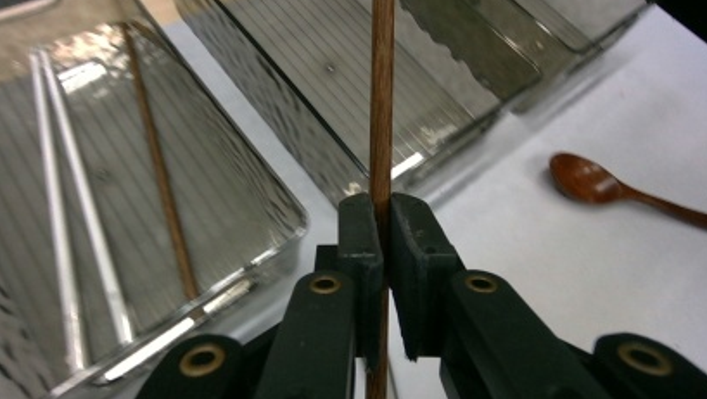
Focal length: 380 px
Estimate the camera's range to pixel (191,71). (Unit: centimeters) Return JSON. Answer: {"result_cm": 21}
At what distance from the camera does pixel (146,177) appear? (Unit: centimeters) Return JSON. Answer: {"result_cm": 26}
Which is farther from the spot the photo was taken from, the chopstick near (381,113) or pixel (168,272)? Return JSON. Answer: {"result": "pixel (168,272)"}
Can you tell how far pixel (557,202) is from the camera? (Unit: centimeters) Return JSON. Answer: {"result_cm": 31}
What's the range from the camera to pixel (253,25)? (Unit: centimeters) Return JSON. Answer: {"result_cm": 33}
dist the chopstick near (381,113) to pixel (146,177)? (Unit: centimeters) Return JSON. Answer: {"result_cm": 22}
